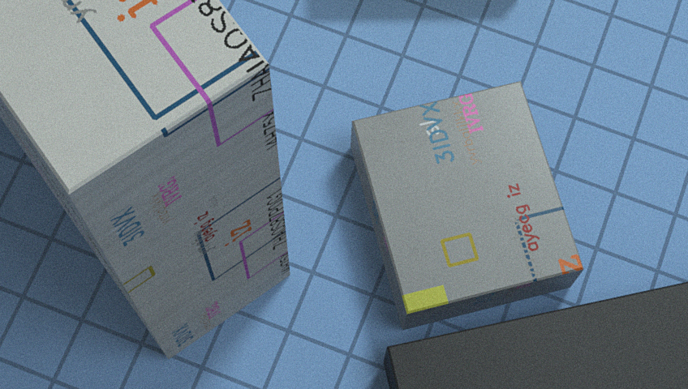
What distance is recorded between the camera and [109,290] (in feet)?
1.68

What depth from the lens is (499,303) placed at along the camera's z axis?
1.668ft

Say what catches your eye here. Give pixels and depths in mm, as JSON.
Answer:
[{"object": "box", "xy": [463, 205], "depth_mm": 495}]

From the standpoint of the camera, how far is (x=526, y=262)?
0.49 m

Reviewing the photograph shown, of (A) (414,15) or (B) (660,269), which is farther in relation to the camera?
(A) (414,15)

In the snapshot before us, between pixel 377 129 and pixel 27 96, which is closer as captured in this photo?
pixel 27 96

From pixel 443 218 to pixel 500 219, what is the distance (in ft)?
0.08

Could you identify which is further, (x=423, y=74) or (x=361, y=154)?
(x=423, y=74)

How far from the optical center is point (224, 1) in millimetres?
558

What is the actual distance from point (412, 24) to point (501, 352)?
16.3cm

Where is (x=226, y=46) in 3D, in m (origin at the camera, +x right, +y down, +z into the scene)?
(-0.031, -0.039, 0.319)

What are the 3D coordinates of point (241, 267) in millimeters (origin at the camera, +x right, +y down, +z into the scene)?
(-38, 28, 459)

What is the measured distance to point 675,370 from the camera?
1.551 feet

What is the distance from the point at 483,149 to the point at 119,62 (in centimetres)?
21.9

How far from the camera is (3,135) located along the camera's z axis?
535 millimetres

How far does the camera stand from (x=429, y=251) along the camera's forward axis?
1.603 feet

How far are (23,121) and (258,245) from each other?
15.2 centimetres

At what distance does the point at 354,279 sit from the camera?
20.32 inches
